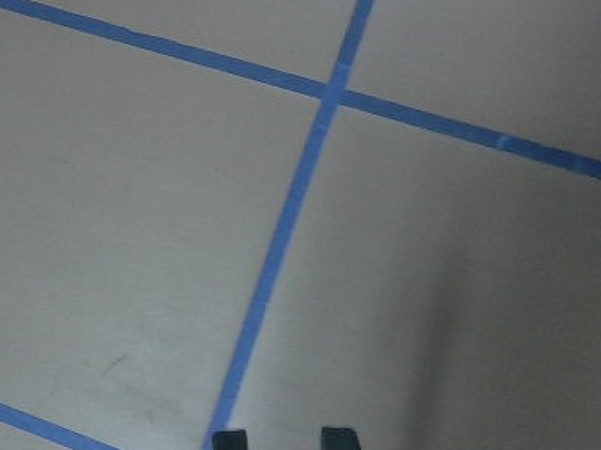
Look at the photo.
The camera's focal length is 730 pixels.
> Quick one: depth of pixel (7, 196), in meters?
Approx. 0.435 m.
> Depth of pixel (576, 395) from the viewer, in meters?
Approx. 0.413 m.
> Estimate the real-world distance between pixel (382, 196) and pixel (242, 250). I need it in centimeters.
Approx. 8.7 cm.
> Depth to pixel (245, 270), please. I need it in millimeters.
Approx. 425 mm.
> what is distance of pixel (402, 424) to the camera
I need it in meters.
Approx. 0.414 m.
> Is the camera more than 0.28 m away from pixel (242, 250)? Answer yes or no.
Yes.
